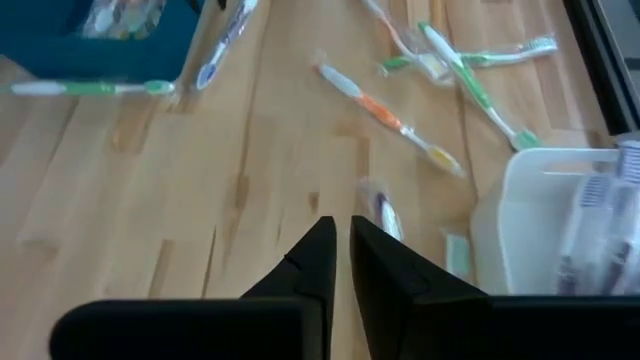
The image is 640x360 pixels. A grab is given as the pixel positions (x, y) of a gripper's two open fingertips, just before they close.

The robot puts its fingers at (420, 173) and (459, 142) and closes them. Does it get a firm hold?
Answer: Yes

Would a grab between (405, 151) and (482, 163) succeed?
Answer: No

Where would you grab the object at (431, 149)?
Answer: [[429, 169], [452, 150]]

